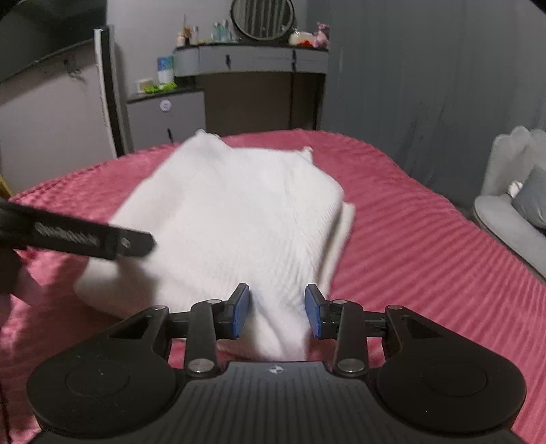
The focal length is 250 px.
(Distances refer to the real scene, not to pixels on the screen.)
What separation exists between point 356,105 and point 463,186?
0.681 m

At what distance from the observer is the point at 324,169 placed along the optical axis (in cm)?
37.7

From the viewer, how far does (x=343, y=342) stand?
0.068m

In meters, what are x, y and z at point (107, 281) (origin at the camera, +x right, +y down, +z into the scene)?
(-0.112, 0.032, 0.140)

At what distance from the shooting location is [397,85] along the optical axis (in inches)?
37.03

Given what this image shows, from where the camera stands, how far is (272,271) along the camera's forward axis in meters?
0.150

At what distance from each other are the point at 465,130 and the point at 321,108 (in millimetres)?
905

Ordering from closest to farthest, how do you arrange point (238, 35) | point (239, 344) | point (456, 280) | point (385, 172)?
point (239, 344) → point (456, 280) → point (385, 172) → point (238, 35)

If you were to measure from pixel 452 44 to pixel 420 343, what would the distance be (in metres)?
1.146

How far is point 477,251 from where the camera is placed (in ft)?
0.854

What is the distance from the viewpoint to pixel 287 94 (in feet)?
5.383

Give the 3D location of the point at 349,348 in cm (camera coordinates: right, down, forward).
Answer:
(2.0, 3.2, 6.5)

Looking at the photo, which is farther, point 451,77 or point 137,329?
point 451,77

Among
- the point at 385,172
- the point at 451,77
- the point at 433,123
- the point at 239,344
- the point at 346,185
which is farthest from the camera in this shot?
the point at 433,123

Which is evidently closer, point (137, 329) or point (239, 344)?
point (137, 329)

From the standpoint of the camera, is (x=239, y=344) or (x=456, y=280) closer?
(x=239, y=344)

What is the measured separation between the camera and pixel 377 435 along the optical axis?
34 millimetres

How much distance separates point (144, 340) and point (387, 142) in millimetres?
1275

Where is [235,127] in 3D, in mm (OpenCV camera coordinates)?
(-289, -713, 1641)

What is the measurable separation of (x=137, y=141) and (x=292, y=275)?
4.080ft

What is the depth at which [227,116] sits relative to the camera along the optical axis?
1.560m

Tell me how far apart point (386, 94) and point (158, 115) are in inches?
42.70

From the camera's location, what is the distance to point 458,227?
0.294 metres
